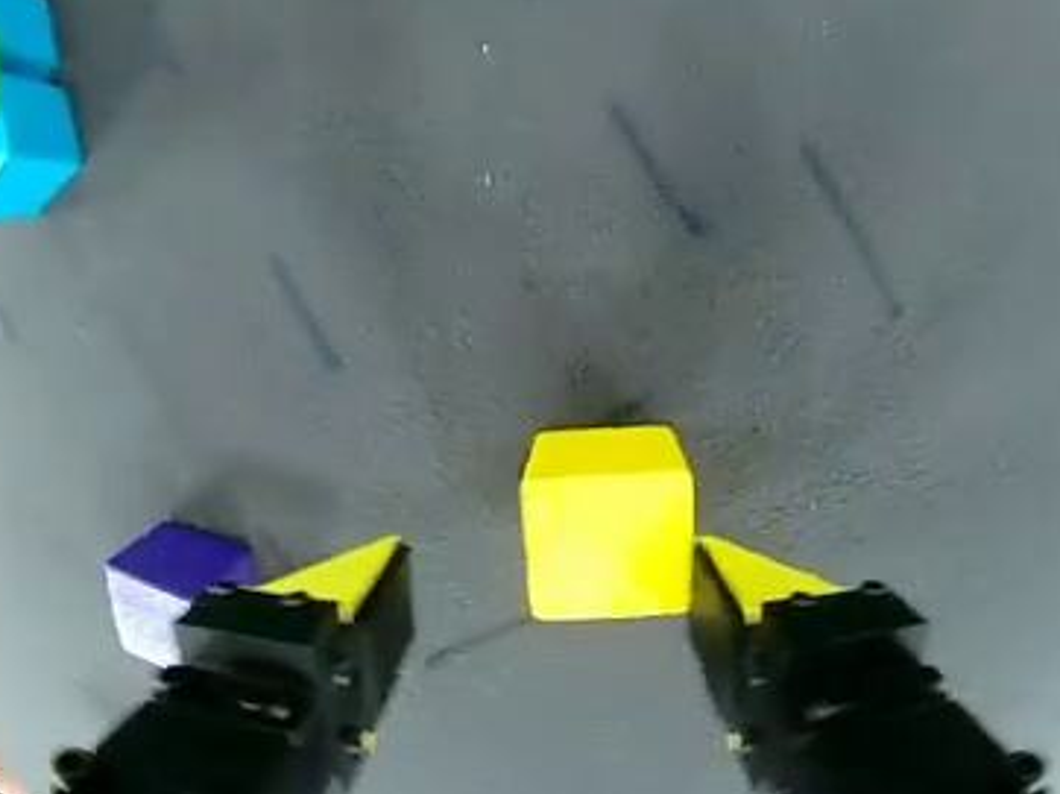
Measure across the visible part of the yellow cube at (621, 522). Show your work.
Actual size ≈ 3.0 cm
Endpoints: (522, 522), (692, 522)
Size in the image = 692 - 522 = 170 px
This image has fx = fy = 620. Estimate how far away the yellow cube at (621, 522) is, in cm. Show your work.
Distance from the camera = focal length * actual size / size in the image = 620 * 3.0 / 170 = 10.9 cm
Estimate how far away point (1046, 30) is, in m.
0.12
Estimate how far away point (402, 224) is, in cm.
13.0
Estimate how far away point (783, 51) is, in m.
0.12
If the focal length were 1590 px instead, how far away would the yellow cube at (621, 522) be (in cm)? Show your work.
Distance from the camera = focal length * actual size / size in the image = 1590 * 3.0 / 170 = 28.1 cm
